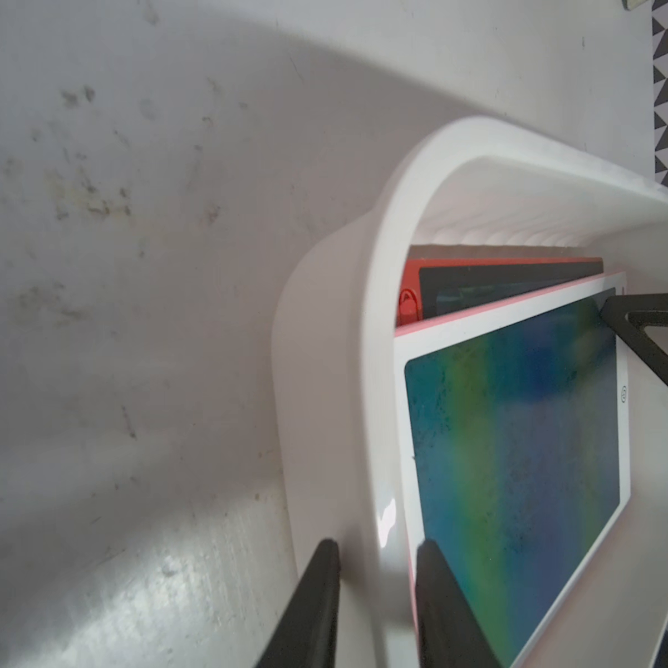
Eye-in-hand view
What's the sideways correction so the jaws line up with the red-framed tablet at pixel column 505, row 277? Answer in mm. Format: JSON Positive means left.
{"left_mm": -71}
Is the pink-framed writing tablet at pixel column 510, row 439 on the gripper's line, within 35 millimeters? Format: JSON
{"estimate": false}
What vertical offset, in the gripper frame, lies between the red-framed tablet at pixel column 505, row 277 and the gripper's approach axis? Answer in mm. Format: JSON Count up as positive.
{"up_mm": 39}
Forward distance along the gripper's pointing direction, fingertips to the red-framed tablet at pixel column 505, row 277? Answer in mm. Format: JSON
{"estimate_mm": 104}
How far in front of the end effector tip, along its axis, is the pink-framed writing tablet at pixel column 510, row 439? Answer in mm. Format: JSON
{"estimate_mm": 71}
